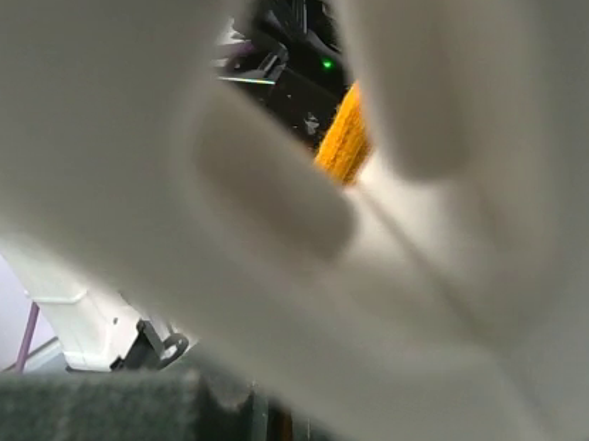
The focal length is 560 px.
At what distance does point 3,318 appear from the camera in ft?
2.685

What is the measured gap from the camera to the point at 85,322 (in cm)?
49.5

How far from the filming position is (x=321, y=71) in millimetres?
275

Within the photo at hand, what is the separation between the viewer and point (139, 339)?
22.14 inches

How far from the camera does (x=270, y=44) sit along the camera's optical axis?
0.906 ft

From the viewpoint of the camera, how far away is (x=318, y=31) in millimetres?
274

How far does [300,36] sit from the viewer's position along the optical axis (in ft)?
0.898

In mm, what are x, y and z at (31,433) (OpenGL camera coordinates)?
(-15, -13, -33)

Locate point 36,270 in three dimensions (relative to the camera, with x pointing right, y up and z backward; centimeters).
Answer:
(-21.9, -4.2, -46.9)

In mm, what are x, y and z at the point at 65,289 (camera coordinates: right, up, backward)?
(-196, -59, -476)

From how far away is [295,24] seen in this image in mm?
273

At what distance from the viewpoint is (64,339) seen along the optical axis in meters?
0.514
